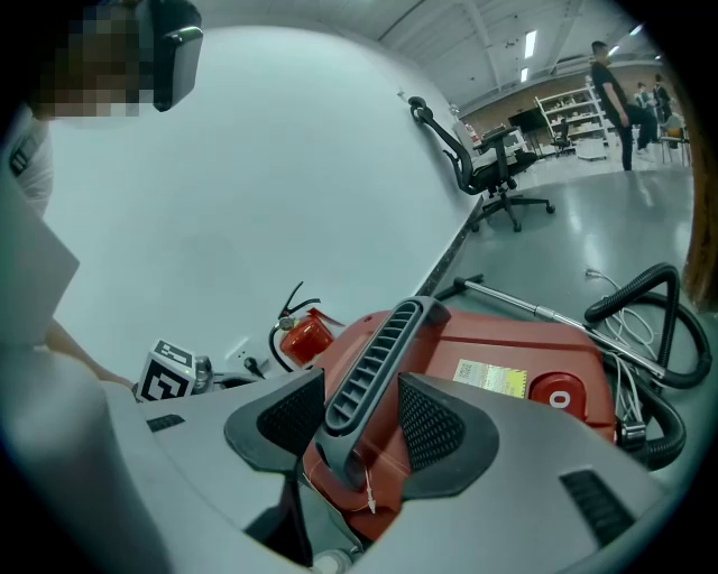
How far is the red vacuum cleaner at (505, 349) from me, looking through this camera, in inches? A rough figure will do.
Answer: 4 inches
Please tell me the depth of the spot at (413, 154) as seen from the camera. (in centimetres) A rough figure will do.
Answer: 90 centimetres
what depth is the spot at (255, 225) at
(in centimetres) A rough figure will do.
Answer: 43 centimetres
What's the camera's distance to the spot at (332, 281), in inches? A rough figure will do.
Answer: 22 inches
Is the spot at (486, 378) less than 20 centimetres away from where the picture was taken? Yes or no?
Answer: Yes
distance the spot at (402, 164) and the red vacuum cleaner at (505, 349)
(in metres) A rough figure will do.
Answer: 1.04 metres
